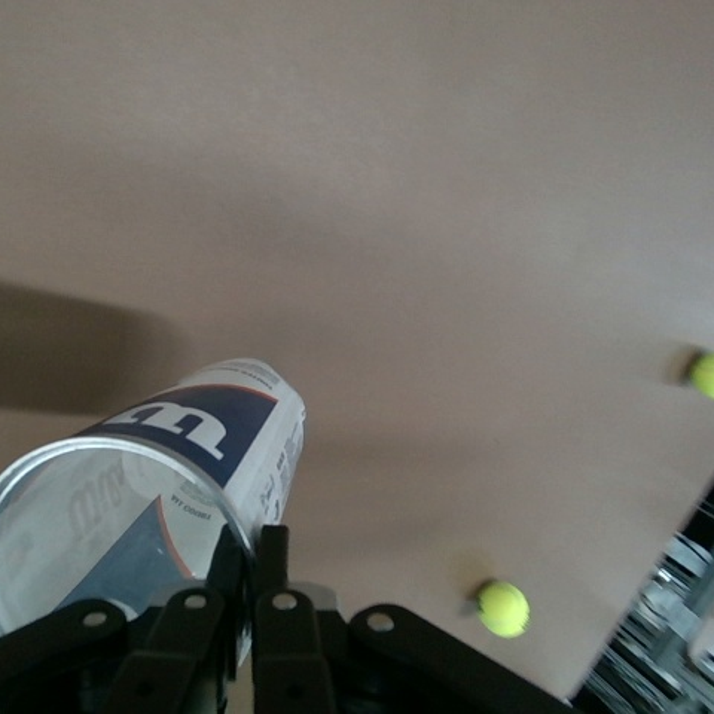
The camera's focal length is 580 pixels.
Not the length, the width: how wide is the ball at (502, 603), in cm?
around 6.5 cm

What's the depth of the can at (115, 512) in this frame, in cm?
around 19.5 cm

From this vantage point, how far off is the ball at (502, 603), in cm?
around 77.1 cm

